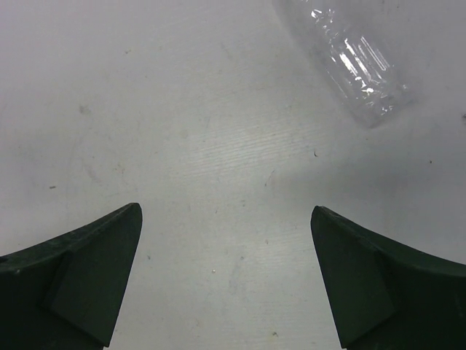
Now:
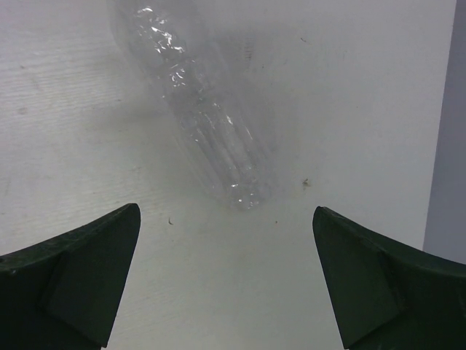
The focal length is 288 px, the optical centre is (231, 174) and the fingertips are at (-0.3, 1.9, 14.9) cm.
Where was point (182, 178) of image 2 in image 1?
[325, 114]
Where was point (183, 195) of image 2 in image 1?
[327, 128]
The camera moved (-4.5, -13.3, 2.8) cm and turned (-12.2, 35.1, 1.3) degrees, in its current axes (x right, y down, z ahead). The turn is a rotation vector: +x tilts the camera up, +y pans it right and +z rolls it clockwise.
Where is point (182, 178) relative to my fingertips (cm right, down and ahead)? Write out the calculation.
Match in image 1: (325, 114)
Lens distortion: small
With the camera's turn undone = (325, 114) rotated by (12.2, -35.1, -1.3) degrees = (140, 44)
Disparity in y = 44 - 178 = -134 px
Pixels from centre = 44 - 174 = -130 px
Depth = (focal length * move down - pixels from centre * move ahead) / disparity = (288 * (-13.3) - (-130) * 2.8) / (-134) = (-3830.4 - (-364)) / (-134) = -3466.4 / (-134) = 25.9 cm
Right of the camera = (x - centre x) * depth / focal length = (182 - 231) * 25.9 / 288 = -4.4 cm
Down from the camera = (y - centre y) * depth / focal length = (178 - 174) * 25.9 / 288 = 0.4 cm
From the fingertips = (right, down, depth) - fingertips = (-4.4, 0.4, 25.9) - (-0.3, 1.9, 14.9) = (-4.1, -1.5, 11.0) cm
Is that point where the fingertips would close? no
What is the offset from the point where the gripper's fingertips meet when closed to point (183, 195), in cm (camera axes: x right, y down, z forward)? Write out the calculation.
Match in image 1: (327, 128)
Lens distortion: small
With the camera's turn undone = (327, 128) rotated by (12.2, -35.1, -1.3) degrees = (142, 61)
Disparity in y = 61 - 195 = -134 px
Pixels from centre = 61 - 174 = -113 px
Depth = (focal length * move down - pixels from centre * move ahead) / disparity = (288 * (-13.3) - (-113) * 2.8) / (-134) = (-3830.4 - (-316.4)) / (-134) = -3514 / (-134) = 26.2 cm
Right of the camera = (x - centre x) * depth / focal length = (183 - 231) * 26.2 / 288 = -4.4 cm
Down from the camera = (y - centre y) * depth / focal length = (195 - 174) * 26.2 / 288 = 1.9 cm
From the fingertips = (right, down, depth) - fingertips = (-4.4, 1.9, 26.2) - (-0.3, 1.9, 14.9) = (-4.1, 0.0, 11.3) cm
Is that point where the fingertips would close? no
